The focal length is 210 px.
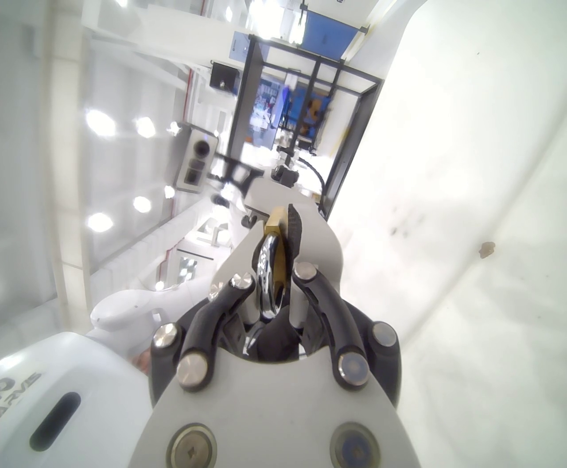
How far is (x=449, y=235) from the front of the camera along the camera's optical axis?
199mm

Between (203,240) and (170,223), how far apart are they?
3.352 ft

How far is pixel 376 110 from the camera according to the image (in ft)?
1.544

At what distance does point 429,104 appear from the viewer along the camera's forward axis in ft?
0.929

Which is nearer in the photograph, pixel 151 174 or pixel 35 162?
pixel 35 162

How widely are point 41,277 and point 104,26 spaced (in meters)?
3.545

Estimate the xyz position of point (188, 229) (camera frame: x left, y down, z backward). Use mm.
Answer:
(2290, 78, -5880)

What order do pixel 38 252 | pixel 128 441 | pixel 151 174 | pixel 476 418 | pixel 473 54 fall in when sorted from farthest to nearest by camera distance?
pixel 151 174, pixel 38 252, pixel 128 441, pixel 473 54, pixel 476 418

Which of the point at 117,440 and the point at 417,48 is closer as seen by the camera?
the point at 117,440

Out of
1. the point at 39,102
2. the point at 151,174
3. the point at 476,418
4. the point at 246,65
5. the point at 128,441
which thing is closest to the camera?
the point at 476,418

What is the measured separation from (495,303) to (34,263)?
4419 mm

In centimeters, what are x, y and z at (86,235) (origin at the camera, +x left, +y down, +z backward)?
(278.0, 13.2, -314.2)

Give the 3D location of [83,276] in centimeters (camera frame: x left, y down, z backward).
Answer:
(290.0, 76.4, -321.1)

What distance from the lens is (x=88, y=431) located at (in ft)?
0.763

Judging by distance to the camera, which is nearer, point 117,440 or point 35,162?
point 117,440

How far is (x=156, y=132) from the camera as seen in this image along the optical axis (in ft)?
13.726

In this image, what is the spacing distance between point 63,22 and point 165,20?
1216 mm

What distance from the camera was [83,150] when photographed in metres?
2.953

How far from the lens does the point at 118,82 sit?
3.121 metres

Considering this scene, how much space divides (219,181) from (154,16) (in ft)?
13.275

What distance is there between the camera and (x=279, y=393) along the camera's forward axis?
0.176 feet

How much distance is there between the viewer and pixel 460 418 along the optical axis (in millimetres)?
137

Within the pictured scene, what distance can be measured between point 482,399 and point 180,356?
0.663 feet
